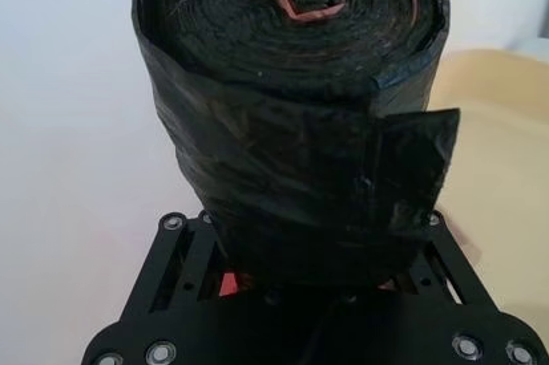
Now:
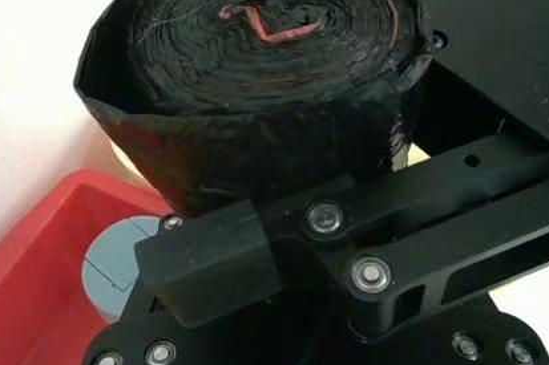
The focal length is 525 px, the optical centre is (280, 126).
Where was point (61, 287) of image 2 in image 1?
hidden
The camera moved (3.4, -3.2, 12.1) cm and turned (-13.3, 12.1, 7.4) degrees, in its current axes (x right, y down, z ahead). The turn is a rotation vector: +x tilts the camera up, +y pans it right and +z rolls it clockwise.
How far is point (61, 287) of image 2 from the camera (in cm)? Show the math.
Same point in image 1: hidden, so can't triangulate
Estimated depth ≈ 28.6 cm
